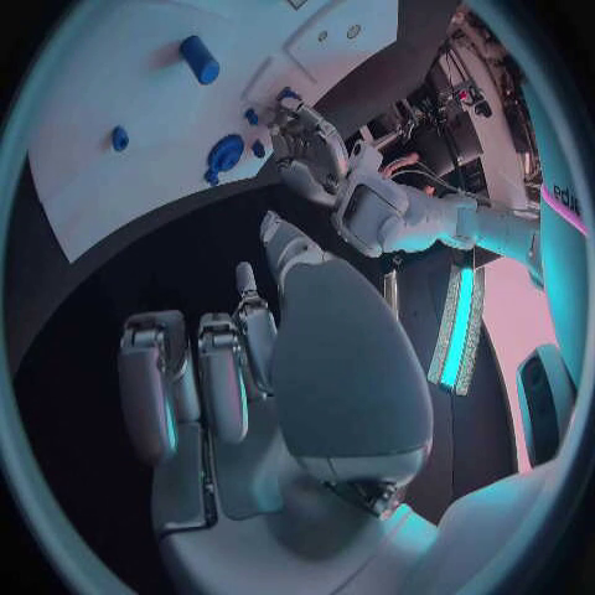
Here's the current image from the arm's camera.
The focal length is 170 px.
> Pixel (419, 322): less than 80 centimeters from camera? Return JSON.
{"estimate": false}
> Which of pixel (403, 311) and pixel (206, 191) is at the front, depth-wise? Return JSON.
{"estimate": "pixel (206, 191)"}
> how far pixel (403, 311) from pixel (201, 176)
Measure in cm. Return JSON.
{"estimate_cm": 235.2}
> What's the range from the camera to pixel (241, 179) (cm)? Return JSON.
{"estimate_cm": 33.9}
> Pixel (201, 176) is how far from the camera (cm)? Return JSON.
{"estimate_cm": 22.1}
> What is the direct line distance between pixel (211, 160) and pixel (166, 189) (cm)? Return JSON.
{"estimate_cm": 7.3}
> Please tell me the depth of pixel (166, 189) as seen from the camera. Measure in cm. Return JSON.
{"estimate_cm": 17.8}
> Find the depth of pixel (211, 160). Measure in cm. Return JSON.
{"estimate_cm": 19.5}
